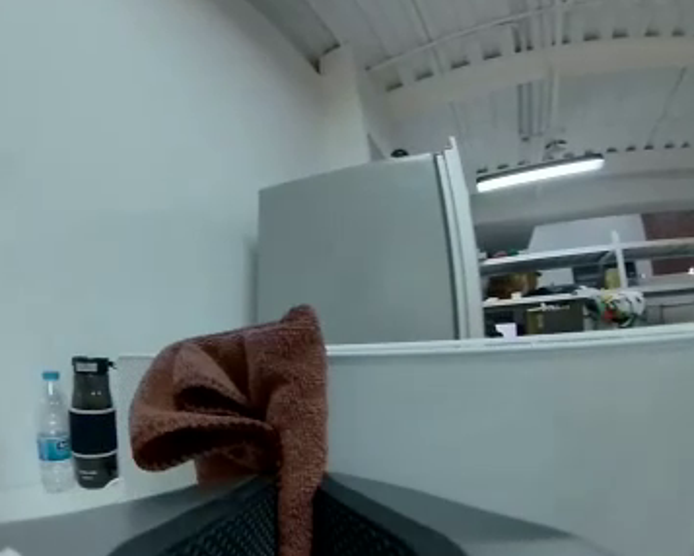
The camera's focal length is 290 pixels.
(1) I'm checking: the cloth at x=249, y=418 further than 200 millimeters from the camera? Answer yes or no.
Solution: no
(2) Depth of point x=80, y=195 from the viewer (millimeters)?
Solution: ~487 millimeters
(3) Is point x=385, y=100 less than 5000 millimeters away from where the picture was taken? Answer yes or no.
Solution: yes
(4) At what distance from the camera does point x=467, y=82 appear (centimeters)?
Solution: ~199.8 centimeters
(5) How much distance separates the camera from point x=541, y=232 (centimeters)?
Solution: ~387.9 centimeters
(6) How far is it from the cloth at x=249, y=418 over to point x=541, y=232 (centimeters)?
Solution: ~474.2 centimeters
